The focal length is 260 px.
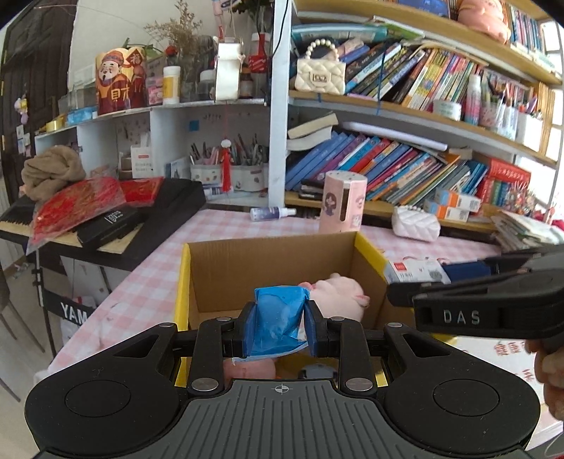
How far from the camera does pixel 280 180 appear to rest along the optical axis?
26.43 inches

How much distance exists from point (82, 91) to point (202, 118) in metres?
0.643

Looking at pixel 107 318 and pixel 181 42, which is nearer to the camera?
pixel 107 318

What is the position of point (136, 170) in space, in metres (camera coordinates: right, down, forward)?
(-0.521, -0.258, 0.801)

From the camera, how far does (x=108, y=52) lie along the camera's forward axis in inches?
21.14

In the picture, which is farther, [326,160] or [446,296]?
[326,160]

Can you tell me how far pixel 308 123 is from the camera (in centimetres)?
65.5

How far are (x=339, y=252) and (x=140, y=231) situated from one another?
439 mm

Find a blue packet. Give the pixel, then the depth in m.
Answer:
(279, 318), 0.129 m

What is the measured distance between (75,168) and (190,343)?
1.037m

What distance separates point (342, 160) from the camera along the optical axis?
0.701 m

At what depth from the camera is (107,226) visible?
19.22 inches

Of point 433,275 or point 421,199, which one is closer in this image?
point 433,275

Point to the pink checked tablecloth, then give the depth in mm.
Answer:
[148,282], 414 mm

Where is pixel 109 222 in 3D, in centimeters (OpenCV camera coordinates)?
(-39.3, -4.7, 50.1)

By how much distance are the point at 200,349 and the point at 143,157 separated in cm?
89.7

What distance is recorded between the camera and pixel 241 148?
0.842 meters

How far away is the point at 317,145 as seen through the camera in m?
0.699

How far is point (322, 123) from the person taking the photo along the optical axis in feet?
2.142
